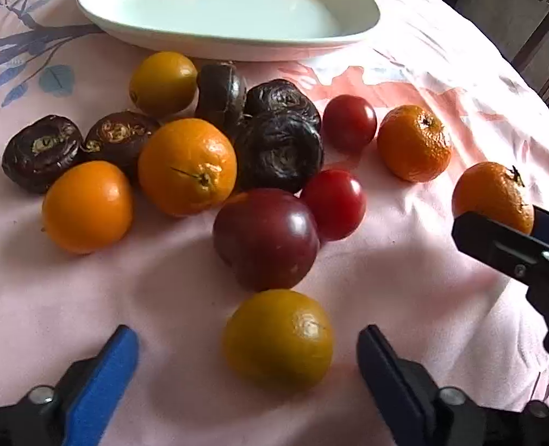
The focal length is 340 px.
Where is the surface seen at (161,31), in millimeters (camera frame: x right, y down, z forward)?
(-60, -108, 157)

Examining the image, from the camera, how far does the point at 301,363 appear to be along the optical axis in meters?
0.095

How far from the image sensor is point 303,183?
0.148 metres

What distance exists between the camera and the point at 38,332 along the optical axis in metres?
0.105

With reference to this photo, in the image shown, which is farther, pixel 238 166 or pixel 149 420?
pixel 238 166

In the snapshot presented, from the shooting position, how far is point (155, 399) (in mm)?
103

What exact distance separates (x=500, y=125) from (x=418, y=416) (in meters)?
0.269

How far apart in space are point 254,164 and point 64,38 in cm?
20.9

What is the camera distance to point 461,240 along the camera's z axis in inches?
5.12

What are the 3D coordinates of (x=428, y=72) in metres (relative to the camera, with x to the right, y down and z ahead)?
(0.136, -0.131, 0.249)

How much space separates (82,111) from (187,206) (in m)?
0.107

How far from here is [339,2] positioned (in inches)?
10.55

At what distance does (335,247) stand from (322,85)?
12.2 cm

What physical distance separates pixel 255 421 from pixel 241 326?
0.041m

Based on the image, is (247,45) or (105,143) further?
(247,45)

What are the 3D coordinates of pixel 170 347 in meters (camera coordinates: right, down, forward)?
(-0.039, 0.047, 0.115)

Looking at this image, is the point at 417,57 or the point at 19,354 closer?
the point at 19,354

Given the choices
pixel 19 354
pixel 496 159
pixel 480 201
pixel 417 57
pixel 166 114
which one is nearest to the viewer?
pixel 19 354

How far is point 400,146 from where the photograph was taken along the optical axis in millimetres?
164

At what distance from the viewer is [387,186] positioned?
0.177m

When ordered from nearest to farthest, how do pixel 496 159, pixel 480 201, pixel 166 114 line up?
pixel 480 201
pixel 166 114
pixel 496 159

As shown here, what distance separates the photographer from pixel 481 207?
0.125 meters

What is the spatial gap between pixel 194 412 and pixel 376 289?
93 mm
